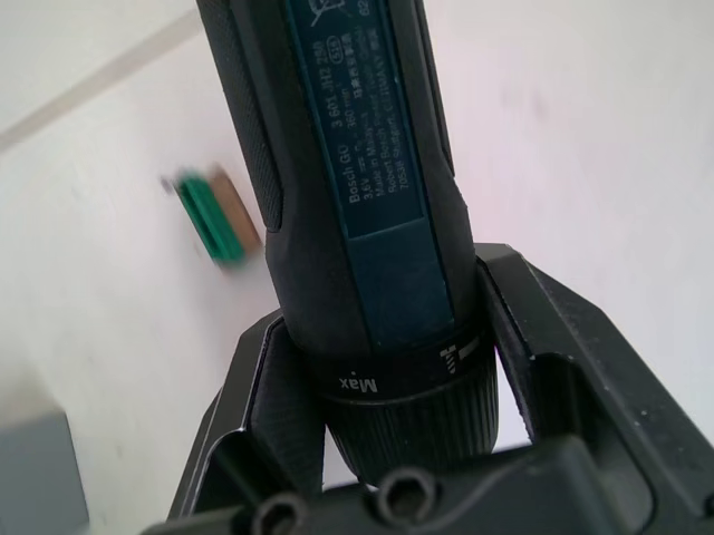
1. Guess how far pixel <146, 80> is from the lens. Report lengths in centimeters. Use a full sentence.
As far as I can tell, pixel <146, 80> is 18.2 cm from the camera.
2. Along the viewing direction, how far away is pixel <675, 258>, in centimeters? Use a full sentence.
Pixel <675, 258> lies at roughly 13.9 cm from the camera.
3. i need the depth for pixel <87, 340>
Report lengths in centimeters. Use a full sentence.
As far as I can tell, pixel <87, 340> is 19.2 cm from the camera.
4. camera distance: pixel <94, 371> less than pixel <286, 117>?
no
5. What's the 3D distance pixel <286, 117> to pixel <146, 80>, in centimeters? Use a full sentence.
The 3D distance between pixel <286, 117> and pixel <146, 80> comes to 15.6 cm.
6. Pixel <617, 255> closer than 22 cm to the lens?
yes
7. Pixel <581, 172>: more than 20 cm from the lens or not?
no
